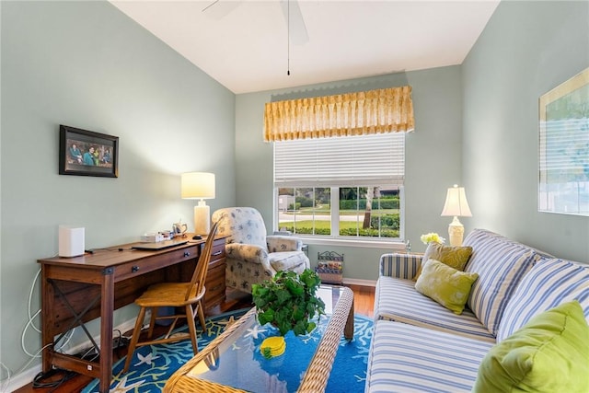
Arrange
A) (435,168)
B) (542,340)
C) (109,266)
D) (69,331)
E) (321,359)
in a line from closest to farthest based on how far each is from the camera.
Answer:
(542,340) < (321,359) < (109,266) < (69,331) < (435,168)

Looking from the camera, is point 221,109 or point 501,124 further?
point 221,109

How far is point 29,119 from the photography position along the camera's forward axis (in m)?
1.70

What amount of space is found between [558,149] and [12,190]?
3.12 m

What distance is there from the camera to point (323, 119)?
3639 millimetres

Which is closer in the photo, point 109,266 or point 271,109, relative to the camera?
point 109,266

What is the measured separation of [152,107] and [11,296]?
70.5 inches

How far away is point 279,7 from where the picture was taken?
88.6 inches

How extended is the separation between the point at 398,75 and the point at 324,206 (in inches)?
75.5

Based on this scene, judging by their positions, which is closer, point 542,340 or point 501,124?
point 542,340

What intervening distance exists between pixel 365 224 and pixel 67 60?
133 inches

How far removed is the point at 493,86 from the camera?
2346 millimetres

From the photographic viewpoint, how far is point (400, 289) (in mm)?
2031

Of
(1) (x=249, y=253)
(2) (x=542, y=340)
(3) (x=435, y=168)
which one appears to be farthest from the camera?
(3) (x=435, y=168)

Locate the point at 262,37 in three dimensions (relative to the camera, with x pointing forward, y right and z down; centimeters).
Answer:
(267, -31, -156)

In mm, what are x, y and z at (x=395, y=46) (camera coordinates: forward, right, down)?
(2832, 1046, -1557)

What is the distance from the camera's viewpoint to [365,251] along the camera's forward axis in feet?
11.6

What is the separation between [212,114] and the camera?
11.7 ft

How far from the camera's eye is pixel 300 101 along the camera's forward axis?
12.2 ft

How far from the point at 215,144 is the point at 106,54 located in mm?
1588

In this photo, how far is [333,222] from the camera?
380 cm

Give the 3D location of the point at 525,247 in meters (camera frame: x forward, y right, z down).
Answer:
(1.54, 1.30, 0.29)

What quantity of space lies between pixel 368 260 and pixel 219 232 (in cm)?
191
